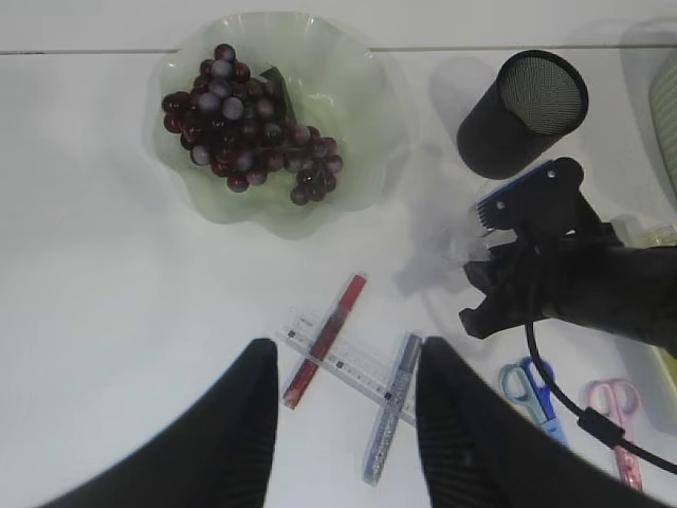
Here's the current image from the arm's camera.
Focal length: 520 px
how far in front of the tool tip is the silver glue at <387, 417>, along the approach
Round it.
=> 27 cm.
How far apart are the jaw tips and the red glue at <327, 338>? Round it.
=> 35 cm.
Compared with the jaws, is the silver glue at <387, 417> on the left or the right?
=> Right.
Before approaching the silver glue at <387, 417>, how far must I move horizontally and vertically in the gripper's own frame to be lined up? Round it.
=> Right: 4 cm, down: 24 cm.
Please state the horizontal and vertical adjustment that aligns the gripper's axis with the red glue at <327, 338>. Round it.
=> Left: 1 cm, down: 18 cm.
